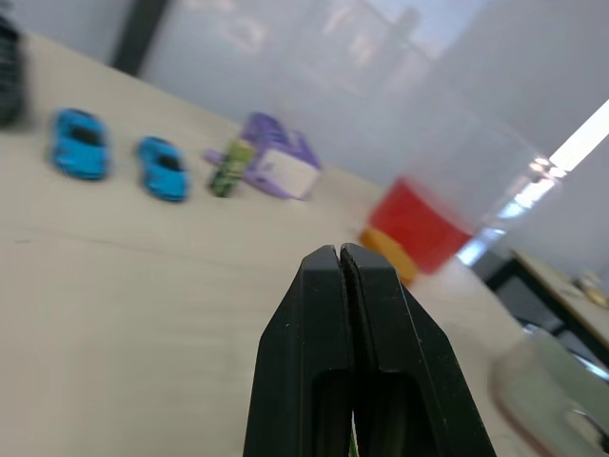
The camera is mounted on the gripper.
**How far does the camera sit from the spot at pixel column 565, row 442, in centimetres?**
The spot at pixel column 565, row 442 sits about 40 cm away.

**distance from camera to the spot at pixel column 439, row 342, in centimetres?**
6 cm, roughly.

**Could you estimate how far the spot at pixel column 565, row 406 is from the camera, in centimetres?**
39 cm, roughly.

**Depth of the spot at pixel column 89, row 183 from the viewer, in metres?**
It's about 0.32 m away.

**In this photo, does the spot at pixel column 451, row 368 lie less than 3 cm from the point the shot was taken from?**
no

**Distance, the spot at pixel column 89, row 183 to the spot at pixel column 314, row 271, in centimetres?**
I'd say 31 cm.

